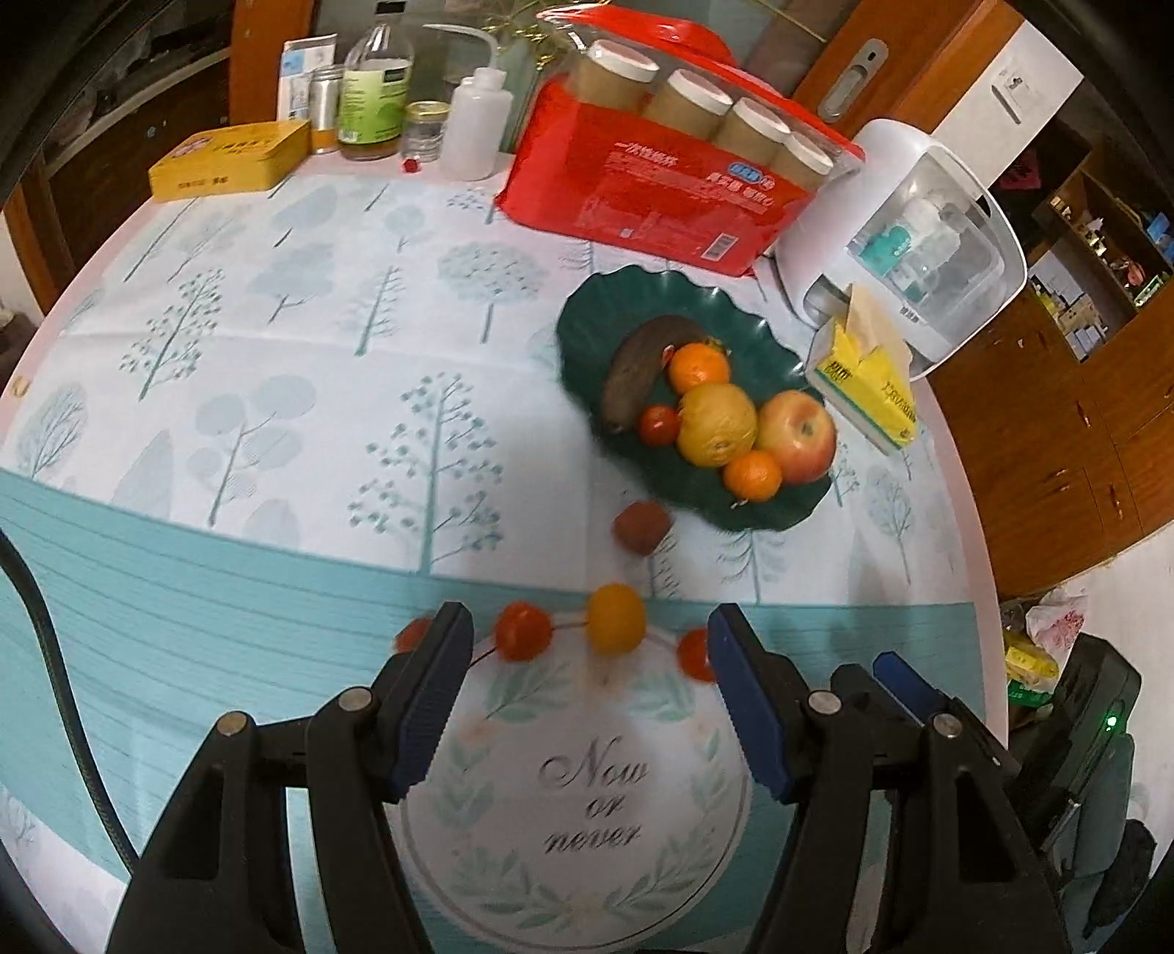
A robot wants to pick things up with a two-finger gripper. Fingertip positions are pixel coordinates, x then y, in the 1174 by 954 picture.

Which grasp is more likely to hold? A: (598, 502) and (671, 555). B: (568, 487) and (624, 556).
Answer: A

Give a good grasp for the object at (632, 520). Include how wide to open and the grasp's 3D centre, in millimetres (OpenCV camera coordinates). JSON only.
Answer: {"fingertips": [[608, 500], [661, 567]], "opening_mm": 50, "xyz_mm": [30, 21, 262]}

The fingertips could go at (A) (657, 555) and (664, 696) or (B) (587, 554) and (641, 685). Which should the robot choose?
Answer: B

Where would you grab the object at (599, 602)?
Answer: [[556, 627], [651, 611]]

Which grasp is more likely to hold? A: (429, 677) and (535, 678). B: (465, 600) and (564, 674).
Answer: B

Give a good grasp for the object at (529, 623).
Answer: [[492, 593], [545, 674]]

